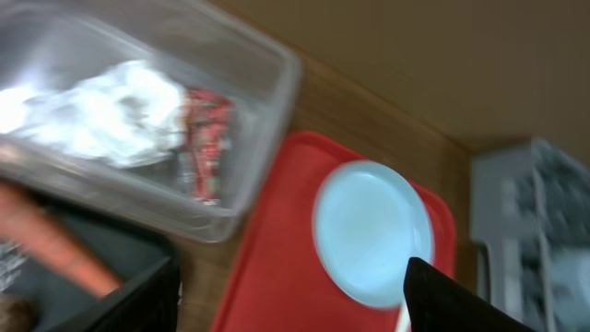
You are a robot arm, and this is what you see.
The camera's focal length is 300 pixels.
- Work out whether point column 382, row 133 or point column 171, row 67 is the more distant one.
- Point column 382, row 133 is further.
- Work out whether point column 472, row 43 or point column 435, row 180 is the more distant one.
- Point column 435, row 180 is further.
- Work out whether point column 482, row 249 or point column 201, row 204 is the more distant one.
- Point column 482, row 249 is further.
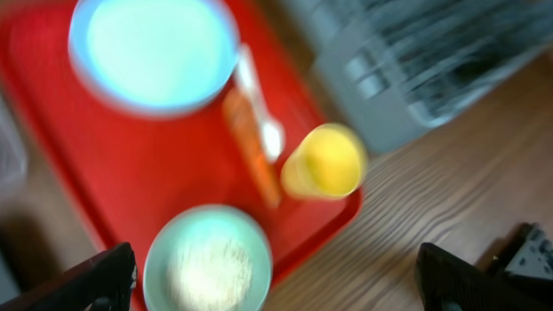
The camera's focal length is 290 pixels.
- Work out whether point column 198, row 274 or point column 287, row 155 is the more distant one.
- Point column 287, row 155 is further.
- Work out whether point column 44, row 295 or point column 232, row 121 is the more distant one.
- Point column 232, row 121 is further.
